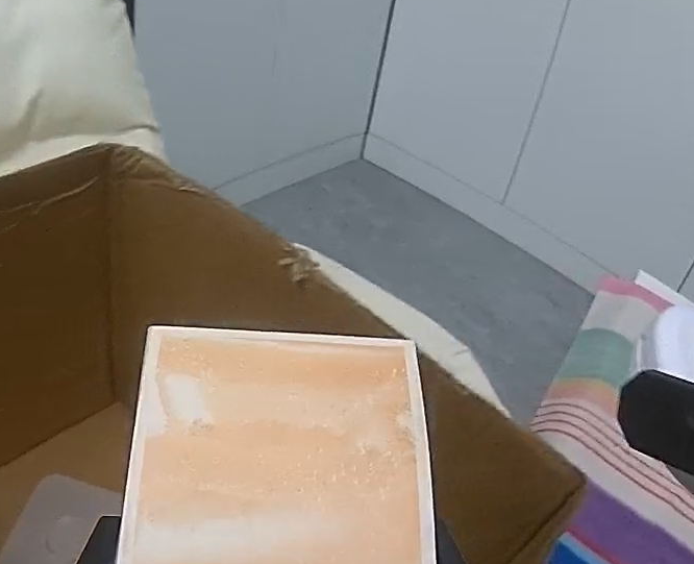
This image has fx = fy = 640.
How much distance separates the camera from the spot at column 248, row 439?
10.0 cm
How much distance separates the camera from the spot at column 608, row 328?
59.7 cm
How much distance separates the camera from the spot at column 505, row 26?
134.7 cm
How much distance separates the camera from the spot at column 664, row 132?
121.1 cm
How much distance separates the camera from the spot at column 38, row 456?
40.1 cm
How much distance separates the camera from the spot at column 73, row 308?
37.9 cm
